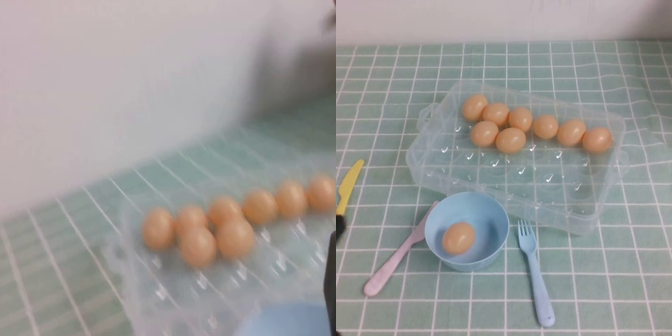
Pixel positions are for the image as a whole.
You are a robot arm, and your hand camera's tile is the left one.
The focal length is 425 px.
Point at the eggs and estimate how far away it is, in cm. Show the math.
Position in the image: (234, 237)
Edge pixels: (216, 243), (255, 234)
Size in the image = √((255 - 216)² + (243 - 234)²) = 40 px
Physical size ≈ 4.9 cm
Distance = focal length · physical size / size in the image = 425 · 4.9 / 40 = 52.1 cm
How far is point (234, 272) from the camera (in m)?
0.502
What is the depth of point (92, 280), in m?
0.540
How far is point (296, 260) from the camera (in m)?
0.505
